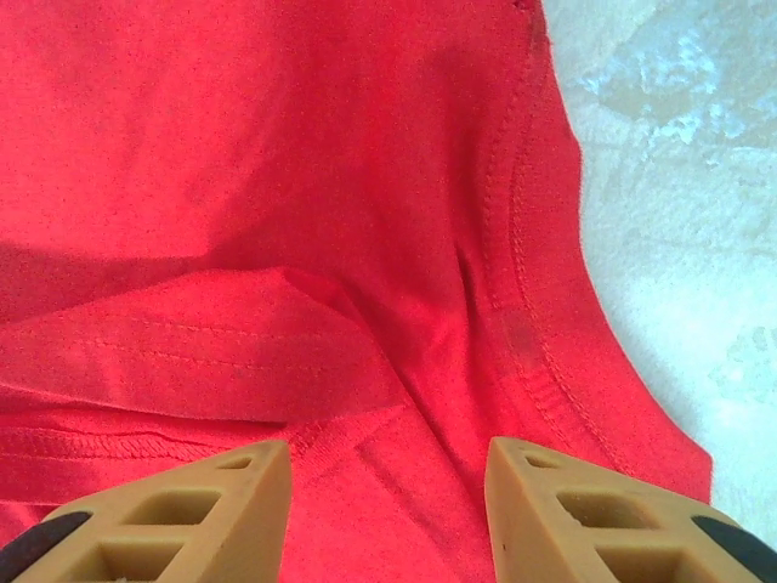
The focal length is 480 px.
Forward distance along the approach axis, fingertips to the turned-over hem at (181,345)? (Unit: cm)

About 3.3 cm.

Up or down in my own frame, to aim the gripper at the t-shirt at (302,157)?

Up.

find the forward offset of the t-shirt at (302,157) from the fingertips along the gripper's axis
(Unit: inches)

About 2.2 in.

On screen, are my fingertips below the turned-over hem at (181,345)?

Yes.

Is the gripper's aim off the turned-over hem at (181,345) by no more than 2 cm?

No.

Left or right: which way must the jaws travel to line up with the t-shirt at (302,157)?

Left.

